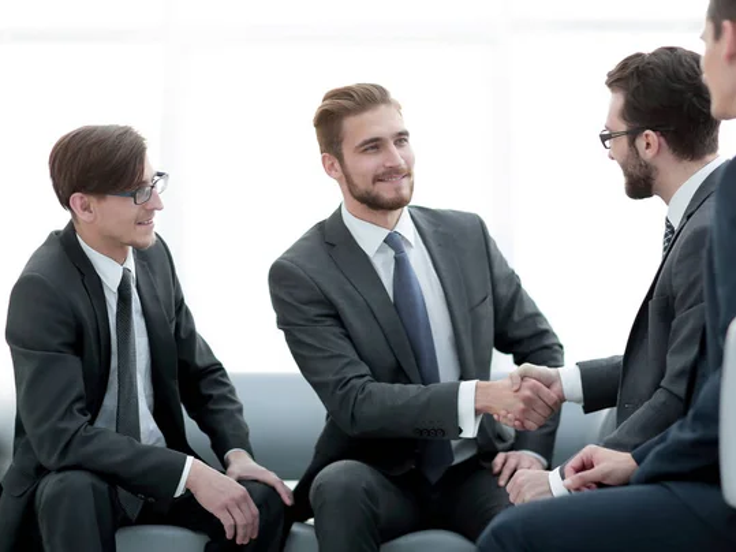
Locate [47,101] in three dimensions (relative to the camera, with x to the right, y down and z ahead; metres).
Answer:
(-1.52, -0.83, 5.82)

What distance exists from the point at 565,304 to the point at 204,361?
2464mm

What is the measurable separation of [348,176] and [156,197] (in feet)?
1.84

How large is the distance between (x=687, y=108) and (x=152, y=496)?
1651 mm

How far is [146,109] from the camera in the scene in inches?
227

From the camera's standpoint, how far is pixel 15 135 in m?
5.80

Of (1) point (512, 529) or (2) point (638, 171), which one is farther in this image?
(2) point (638, 171)

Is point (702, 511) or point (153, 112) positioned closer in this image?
point (702, 511)

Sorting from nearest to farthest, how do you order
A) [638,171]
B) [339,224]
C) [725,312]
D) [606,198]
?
[725,312] < [638,171] < [339,224] < [606,198]

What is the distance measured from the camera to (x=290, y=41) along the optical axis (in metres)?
5.80

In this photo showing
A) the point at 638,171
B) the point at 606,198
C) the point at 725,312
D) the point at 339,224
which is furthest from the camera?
the point at 606,198

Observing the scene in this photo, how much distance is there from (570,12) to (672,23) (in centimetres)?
47

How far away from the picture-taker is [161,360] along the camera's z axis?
341cm

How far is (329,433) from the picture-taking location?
339 cm

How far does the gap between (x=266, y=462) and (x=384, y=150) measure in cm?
104

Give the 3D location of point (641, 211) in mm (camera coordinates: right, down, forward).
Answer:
(1247, -296, 5590)

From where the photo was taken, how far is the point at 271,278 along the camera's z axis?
11.5ft

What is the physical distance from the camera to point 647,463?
7.26ft

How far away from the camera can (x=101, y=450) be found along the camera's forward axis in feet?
10.2

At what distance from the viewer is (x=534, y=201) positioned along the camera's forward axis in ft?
18.6

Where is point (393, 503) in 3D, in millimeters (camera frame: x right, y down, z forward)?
(67, 587, 3162)

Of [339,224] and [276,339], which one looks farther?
[276,339]

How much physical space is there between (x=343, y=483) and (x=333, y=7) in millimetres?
3245
